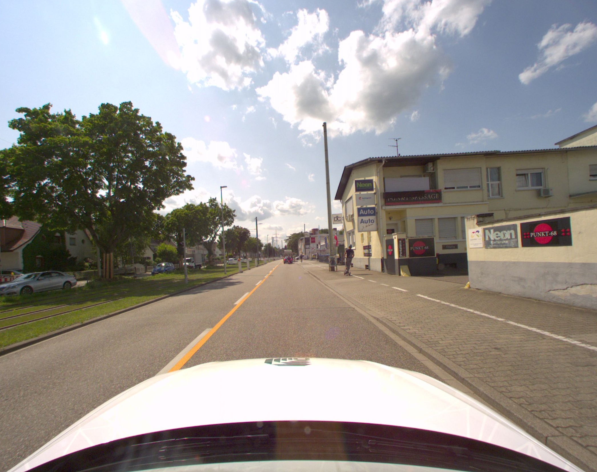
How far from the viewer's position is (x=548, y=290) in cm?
664

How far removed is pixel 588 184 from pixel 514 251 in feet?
61.8

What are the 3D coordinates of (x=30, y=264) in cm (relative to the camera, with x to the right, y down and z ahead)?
(-3001, 310, 2905)

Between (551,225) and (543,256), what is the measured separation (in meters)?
0.75

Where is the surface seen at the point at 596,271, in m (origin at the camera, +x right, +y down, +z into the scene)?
(5.75, 0.69, 5.65)

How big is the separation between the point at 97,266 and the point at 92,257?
214 cm

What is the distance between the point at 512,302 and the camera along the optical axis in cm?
670

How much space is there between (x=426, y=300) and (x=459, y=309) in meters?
1.42

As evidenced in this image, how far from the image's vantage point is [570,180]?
19.9m

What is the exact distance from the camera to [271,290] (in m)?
11.7

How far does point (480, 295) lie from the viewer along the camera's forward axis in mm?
7821

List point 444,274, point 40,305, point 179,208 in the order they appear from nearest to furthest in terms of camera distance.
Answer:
point 40,305, point 444,274, point 179,208

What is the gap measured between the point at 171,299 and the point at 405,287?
9.11m

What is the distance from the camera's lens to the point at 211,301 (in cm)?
943

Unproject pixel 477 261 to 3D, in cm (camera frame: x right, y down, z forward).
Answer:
(554, 80, 891)

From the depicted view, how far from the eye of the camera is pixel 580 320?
16.6ft

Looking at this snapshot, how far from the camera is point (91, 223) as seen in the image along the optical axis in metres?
23.1

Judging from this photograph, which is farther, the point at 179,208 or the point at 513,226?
the point at 179,208

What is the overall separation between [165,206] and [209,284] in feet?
51.1

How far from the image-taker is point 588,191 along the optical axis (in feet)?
65.3

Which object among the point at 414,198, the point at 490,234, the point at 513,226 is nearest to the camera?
the point at 513,226

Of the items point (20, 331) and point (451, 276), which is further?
point (451, 276)
